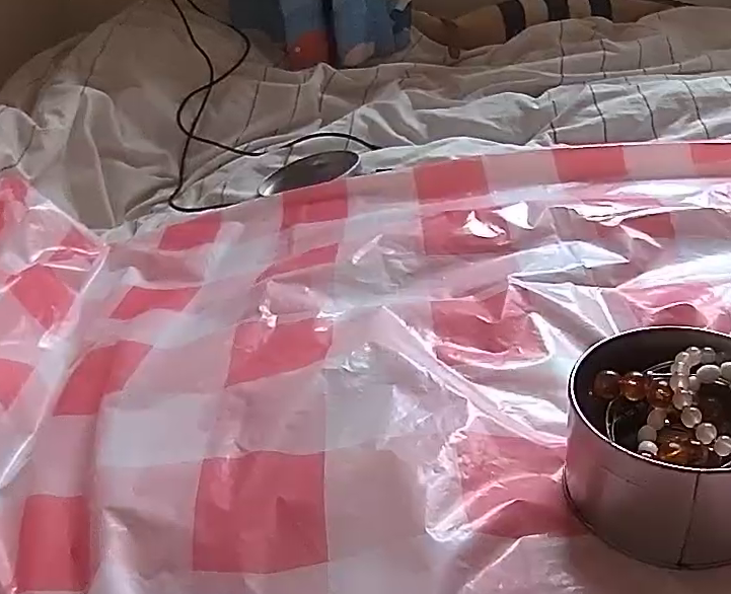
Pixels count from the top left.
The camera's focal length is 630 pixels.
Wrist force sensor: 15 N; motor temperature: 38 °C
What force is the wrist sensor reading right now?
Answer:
The wrist sensor is reading 15 N.
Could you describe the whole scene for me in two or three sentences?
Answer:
A shiny red and white checked plastic sheet is spread over rumpled pale bedding with thin dark lines. On the right, a round metal tin holds amber-coloured and whitish beads. Further back there is a shallow, round, metallic object, a dark cable and part of something blue and red.
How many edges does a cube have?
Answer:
Twelve edges
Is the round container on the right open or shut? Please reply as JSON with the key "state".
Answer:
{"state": "open"}
Who's farther from the camera here, pixel [432, 353] or pixel [150, 490]?
Answer:
pixel [432, 353]
How far does the metal tin near [686, 500] lie from the point of view of this shot in centimetres?
Answer:
17.8 cm
